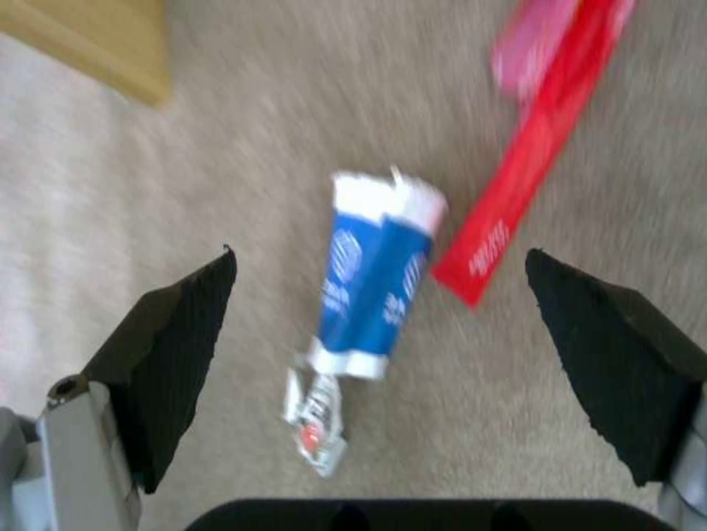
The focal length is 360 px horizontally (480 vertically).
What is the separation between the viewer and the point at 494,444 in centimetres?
26.8

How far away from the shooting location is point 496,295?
274mm

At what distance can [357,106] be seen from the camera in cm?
33.8

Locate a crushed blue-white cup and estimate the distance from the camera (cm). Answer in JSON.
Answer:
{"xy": [378, 273], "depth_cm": 27.2}

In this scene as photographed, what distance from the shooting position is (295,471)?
340mm

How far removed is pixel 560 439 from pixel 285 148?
1.019 ft

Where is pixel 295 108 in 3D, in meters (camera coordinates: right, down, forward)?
(-0.059, -0.122, 0.370)

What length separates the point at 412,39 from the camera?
0.319 meters

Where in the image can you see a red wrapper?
(531,184)

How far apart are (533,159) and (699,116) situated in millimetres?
103

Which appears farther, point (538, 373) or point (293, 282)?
point (293, 282)

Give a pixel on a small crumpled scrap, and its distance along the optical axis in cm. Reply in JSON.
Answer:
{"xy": [317, 420], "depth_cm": 31.1}

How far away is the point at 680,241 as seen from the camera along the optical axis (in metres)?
0.228

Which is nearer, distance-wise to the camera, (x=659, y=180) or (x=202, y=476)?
(x=659, y=180)

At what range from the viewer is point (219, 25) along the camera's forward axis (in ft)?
1.409

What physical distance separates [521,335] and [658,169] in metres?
0.123

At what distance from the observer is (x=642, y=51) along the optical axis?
0.244 m

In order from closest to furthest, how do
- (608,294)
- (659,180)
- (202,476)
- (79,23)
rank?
(608,294), (659,180), (79,23), (202,476)

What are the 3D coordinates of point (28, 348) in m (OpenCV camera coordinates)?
(-0.528, 0.103, 0.575)

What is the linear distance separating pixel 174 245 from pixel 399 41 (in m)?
0.317
